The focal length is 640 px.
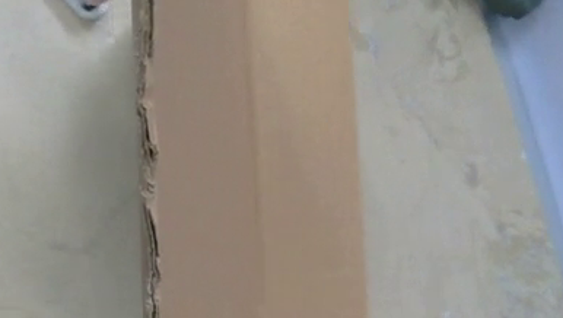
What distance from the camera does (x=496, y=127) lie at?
67.6 centimetres

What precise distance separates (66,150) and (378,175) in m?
0.283

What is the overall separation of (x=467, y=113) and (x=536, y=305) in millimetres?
197

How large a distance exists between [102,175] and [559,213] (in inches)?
18.32

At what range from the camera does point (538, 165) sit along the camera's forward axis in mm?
695

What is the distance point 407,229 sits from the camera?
0.605 metres

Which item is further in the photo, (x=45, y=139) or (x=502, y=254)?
(x=502, y=254)

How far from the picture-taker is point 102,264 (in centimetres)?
47.3

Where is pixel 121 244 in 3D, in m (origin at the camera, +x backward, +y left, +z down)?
(-0.483, 0.125, 0.067)

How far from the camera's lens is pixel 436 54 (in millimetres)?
661

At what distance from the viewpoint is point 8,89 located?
18.39 inches

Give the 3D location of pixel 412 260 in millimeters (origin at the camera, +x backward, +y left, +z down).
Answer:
(-600, -116, 93)

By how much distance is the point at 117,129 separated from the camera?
50.2cm

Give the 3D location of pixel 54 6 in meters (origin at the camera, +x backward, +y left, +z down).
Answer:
(-0.498, 0.183, -0.124)

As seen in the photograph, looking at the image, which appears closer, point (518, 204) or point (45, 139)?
point (45, 139)

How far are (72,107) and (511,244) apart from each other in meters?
0.437

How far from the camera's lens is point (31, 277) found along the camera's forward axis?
44.6 centimetres

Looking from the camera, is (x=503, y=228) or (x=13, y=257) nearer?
(x=13, y=257)

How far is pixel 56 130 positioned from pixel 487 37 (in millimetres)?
447

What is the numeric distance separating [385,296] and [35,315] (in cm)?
30.5

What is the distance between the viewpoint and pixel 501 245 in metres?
0.649
